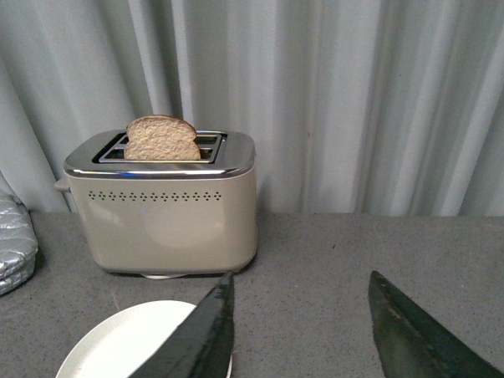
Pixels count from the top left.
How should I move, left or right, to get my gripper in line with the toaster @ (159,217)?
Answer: left
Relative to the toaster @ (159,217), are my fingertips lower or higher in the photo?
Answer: lower
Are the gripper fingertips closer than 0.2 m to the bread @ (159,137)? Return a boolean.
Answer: false
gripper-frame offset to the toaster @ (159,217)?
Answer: left by 0.153 m, down by 0.165 m and forward by 0.295 m
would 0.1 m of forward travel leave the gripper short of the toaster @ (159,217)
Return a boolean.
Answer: true
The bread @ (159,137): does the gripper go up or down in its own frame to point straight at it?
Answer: down
